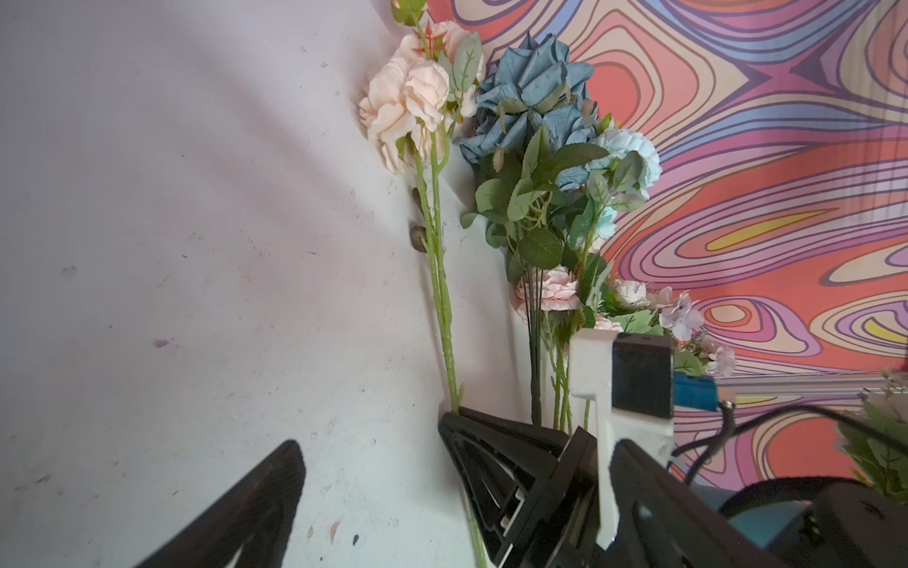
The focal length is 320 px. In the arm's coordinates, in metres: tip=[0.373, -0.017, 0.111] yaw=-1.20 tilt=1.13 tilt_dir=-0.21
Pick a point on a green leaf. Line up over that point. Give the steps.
Green leaf: pixel (540, 247)
Spot straight below the gripper: (295, 446)
Error right in the picture ≈ 0.161 m
Error up in the picture ≈ 0.143 m
Picture right, in the arm's axes = (cos(yaw), sin(yaw)) = (cos(-1.20), sin(-1.20)) = (0.362, -0.932)
Picture up, in the arm's axes = (-sin(yaw), cos(yaw)) = (0.932, 0.362)
Move = error right · picture right + error up · picture up = 0.161 · (0.362, -0.932) + 0.143 · (0.932, 0.362) = (0.192, -0.098) m
New position = tip + move = (0.373, -0.017) + (0.192, -0.098) = (0.565, -0.115) m
Length of the move = √(0.192² + (-0.098)²) = 0.216 m
Lined up already (within 0.02 m)? 0.216 ≥ 0.02, so no
